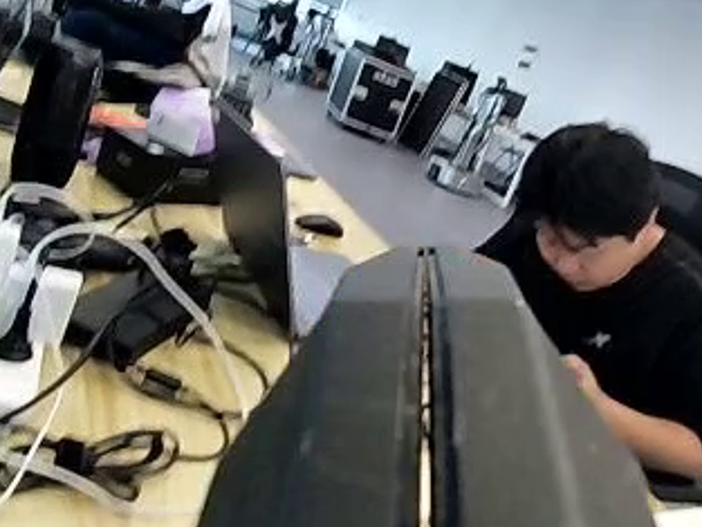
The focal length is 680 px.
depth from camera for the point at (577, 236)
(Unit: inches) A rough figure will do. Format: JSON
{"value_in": 36}
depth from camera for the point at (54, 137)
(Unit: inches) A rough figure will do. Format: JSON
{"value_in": 42}
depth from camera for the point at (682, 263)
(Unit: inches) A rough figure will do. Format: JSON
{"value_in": 39}
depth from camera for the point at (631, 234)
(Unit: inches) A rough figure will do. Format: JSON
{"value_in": 35}
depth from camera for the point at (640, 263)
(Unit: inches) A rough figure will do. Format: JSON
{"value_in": 39}
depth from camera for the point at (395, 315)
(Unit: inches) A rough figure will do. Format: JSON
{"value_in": 3}
